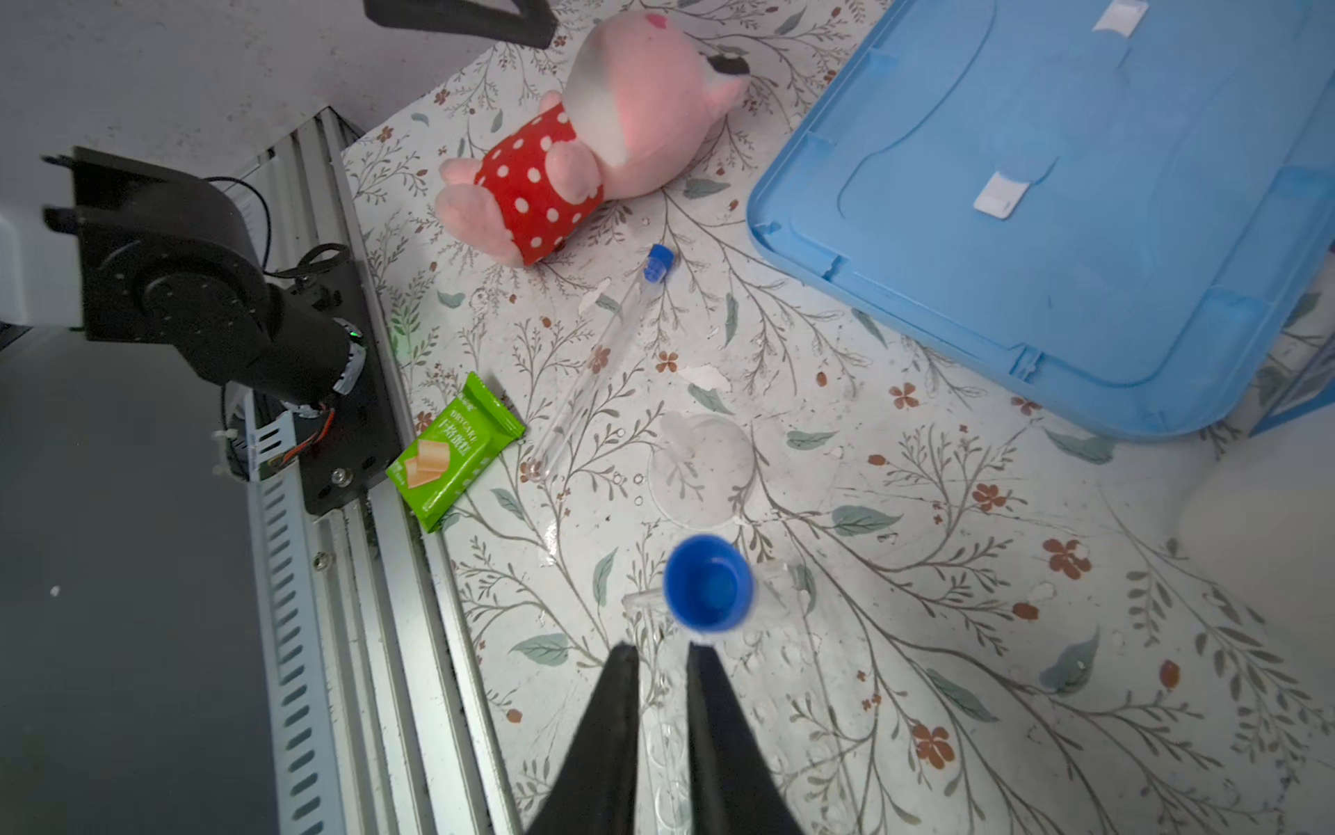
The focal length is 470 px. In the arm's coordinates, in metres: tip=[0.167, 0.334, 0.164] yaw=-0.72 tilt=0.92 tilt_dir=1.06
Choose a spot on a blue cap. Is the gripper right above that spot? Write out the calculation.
Blue cap: pixel (660, 259)
Going straight down, the gripper lands at: (741, 646)
Gap right in the picture ~ -0.033 m
Gap up in the picture ~ 0.209 m
Picture right, in the arm's axes = (cos(yaw), sin(yaw)) = (cos(-0.72), sin(-0.72)) = (0.752, -0.659)
Picture up, in the arm's axes = (-sin(yaw), cos(yaw)) = (0.659, 0.752)
Move = gap right * picture right + gap up * picture up = -0.033 * (0.752, -0.659) + 0.209 * (0.659, 0.752) = (0.113, 0.179) m
New position = tip + move = (0.167, 0.334) + (0.113, 0.179) = (0.280, 0.513) m
Length of the move = sqrt(0.113**2 + 0.179**2) = 0.212 m
Lined up (within 0.02 m)? 0.212 >= 0.02, so no
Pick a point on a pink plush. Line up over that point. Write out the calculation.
Pink plush: pixel (614, 137)
Going straight down, the gripper lands at: (741, 646)
Gap right in the picture ~ -0.045 m
Gap up in the picture ~ 0.249 m
Picture right, in the arm's axes = (cos(yaw), sin(yaw)) = (cos(-0.72), sin(-0.72)) = (0.752, -0.659)
Picture up, in the arm's axes = (-sin(yaw), cos(yaw)) = (0.659, 0.752)
Move = gap right * picture right + gap up * picture up = -0.045 * (0.752, -0.659) + 0.249 * (0.659, 0.752) = (0.130, 0.217) m
New position = tip + move = (0.167, 0.334) + (0.130, 0.217) = (0.297, 0.551) m
Length of the move = sqrt(0.130**2 + 0.217**2) = 0.253 m
Lined up already (within 0.02 m)? 0.253 >= 0.02, so no
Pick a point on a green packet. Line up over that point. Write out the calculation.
Green packet: pixel (475, 427)
Going straight down, the gripper lands at: (741, 646)
Gap right in the picture ~ -0.153 m
Gap up in the picture ~ 0.115 m
Picture right, in the arm's axes = (cos(yaw), sin(yaw)) = (cos(-0.72), sin(-0.72)) = (0.752, -0.659)
Picture up, in the arm's axes = (-sin(yaw), cos(yaw)) = (0.659, 0.752)
Move = gap right * picture right + gap up * picture up = -0.153 * (0.752, -0.659) + 0.115 * (0.659, 0.752) = (-0.039, 0.187) m
New position = tip + move = (0.167, 0.334) + (-0.039, 0.187) = (0.128, 0.521) m
Length of the move = sqrt((-0.039)**2 + 0.187**2) = 0.191 m
Lined up already (within 0.02 m)? 0.191 >= 0.02, so no
